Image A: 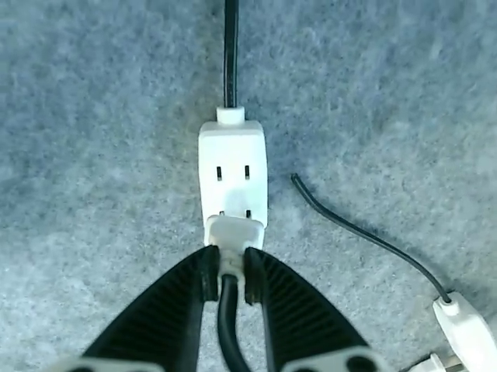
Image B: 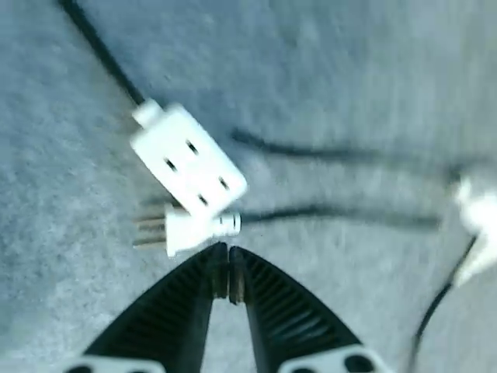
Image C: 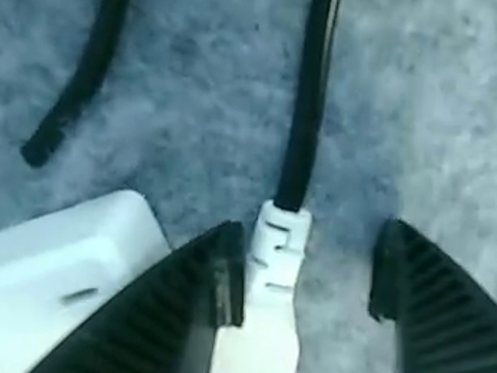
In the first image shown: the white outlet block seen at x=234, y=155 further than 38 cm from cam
No.
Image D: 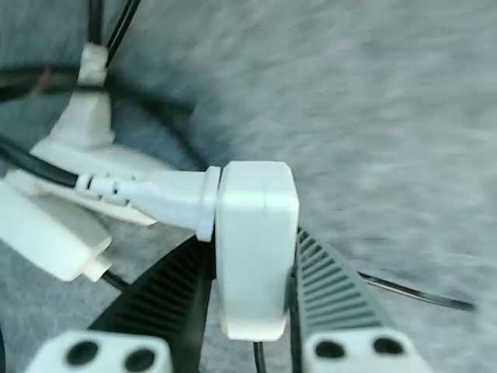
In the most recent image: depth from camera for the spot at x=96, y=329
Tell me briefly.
The spot at x=96, y=329 sits about 8.2 cm away.
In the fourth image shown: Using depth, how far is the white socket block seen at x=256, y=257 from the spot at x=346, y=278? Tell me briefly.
Best guess: 2.6 cm.
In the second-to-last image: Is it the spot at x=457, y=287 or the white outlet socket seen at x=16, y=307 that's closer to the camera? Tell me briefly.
Closer: the spot at x=457, y=287
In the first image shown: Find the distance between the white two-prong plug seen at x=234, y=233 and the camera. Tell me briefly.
Close to 13.5 cm.
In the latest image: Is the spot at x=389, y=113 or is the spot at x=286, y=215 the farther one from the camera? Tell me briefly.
It's the spot at x=389, y=113.
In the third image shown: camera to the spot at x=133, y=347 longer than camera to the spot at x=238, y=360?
No.
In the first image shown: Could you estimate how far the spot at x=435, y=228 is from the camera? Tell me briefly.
About 25.3 cm from the camera.
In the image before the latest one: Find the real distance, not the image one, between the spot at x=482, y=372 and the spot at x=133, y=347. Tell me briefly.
Roughly 5.0 cm in a straight line.
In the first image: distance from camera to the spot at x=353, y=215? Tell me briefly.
I'd estimate 22.6 cm.
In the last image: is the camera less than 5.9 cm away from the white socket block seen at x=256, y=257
No.
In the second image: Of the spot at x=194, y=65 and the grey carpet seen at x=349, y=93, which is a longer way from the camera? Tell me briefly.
The grey carpet seen at x=349, y=93, it's more distant.
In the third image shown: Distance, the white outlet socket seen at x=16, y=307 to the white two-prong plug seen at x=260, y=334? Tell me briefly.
Roughly 5.1 cm in a straight line.
